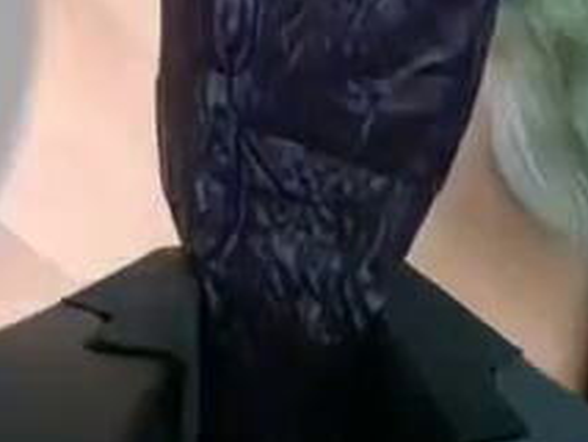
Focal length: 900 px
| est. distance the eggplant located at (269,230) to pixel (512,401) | 0.023 m |
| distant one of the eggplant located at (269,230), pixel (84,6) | pixel (84,6) |
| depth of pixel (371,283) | 0.080 m |
